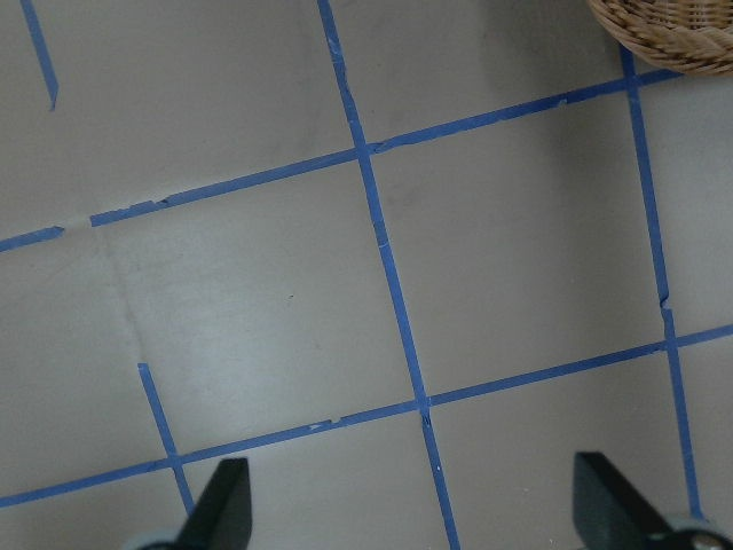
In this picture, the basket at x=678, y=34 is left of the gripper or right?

right

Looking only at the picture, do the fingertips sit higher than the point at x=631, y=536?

yes

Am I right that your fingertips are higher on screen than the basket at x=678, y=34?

no

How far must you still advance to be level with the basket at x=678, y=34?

28.3 centimetres

